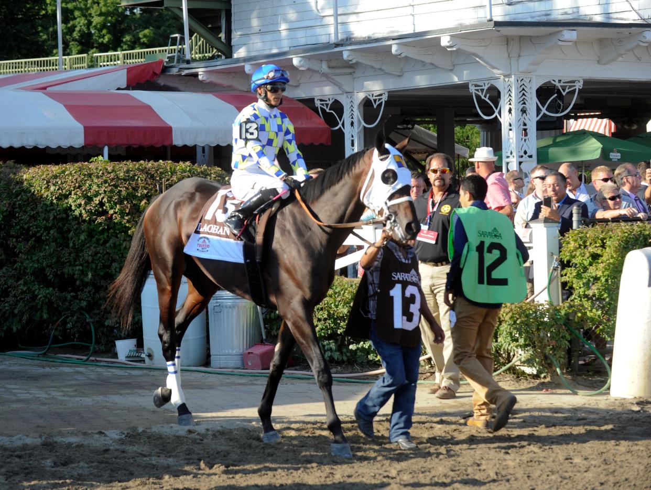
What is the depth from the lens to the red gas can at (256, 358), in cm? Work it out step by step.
Edges: (242, 356), (273, 356)
Actual span across the line of sight ≈ 30.0 cm
Span in the image = 273 - 242 = 31 px
Focal length ≈ 1740 px
Distance from the camera = focal length · actual span / span in the image = 1740 · 30.0 / 31 = 1683.9 cm
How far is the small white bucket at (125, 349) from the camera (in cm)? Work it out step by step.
Edges: (125, 339), (125, 360)
Actual span across the line of sight ≈ 21.8 cm
Span in the image = 360 - 339 = 21 px
Distance from the camera = focal length · actual span / span in the image = 1740 · 21.8 / 21 = 1806.3 cm
